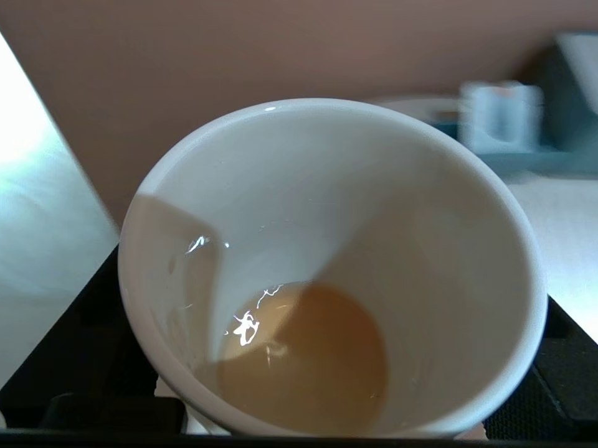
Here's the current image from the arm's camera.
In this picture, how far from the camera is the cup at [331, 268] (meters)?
0.159
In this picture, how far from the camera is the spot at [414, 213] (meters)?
0.127
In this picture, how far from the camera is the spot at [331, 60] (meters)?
0.436
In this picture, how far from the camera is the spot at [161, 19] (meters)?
0.374
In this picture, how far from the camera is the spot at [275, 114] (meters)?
0.110
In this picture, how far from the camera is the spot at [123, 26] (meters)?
0.375
